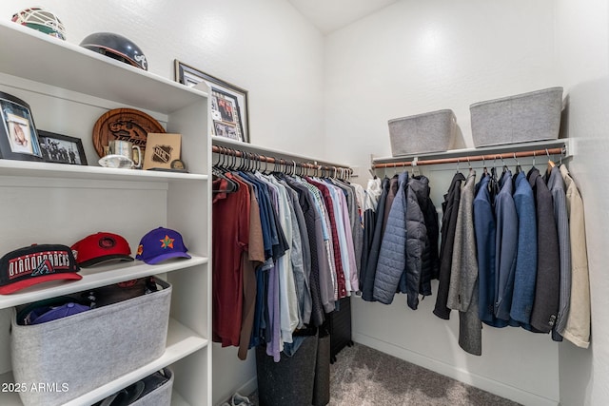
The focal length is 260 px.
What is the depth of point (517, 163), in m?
1.54
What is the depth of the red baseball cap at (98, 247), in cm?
98.8
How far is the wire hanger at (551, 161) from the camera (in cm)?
146.9
